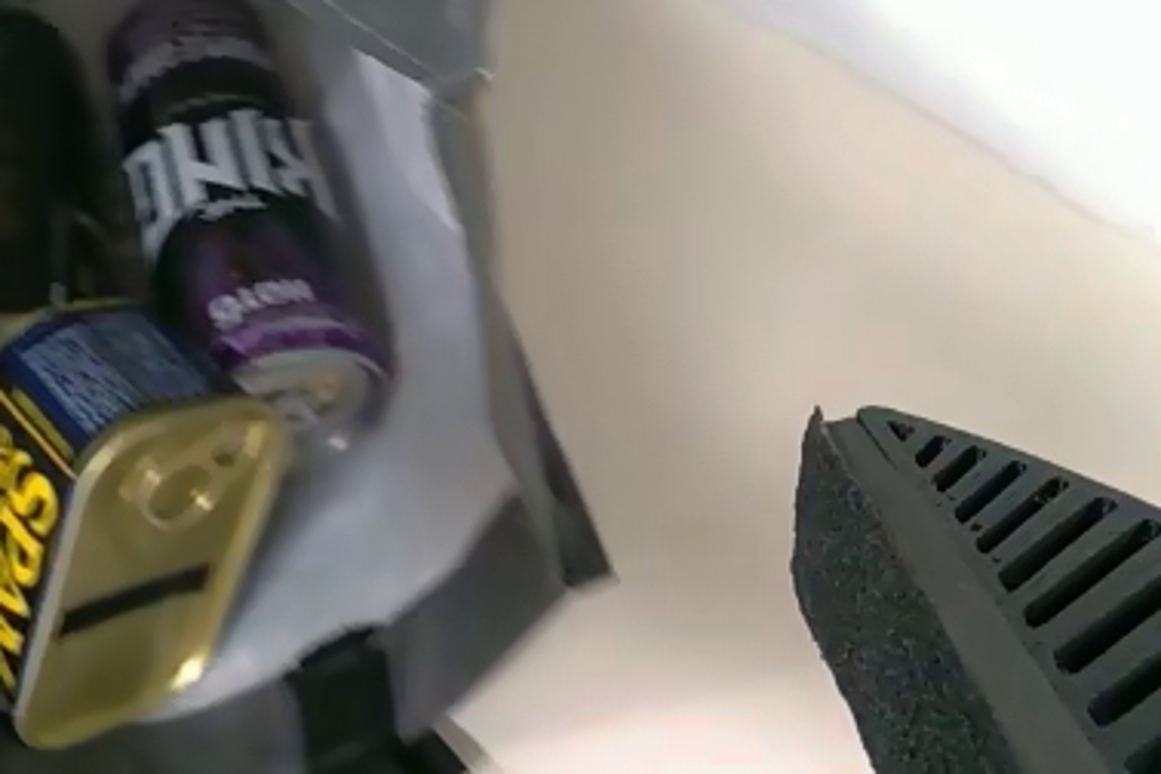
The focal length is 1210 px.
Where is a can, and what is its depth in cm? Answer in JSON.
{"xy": [121, 477], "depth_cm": 25.8}
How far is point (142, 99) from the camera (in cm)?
35.3
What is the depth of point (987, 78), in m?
0.365
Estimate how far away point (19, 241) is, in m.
0.329
